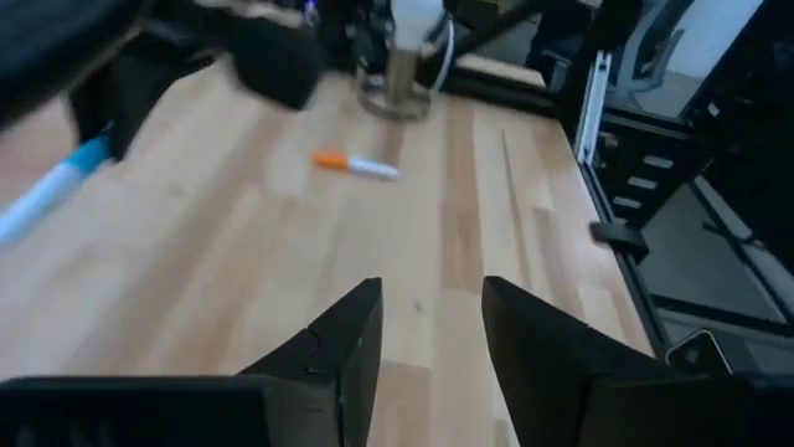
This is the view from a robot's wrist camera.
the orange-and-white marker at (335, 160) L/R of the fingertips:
left
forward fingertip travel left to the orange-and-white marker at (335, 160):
32cm
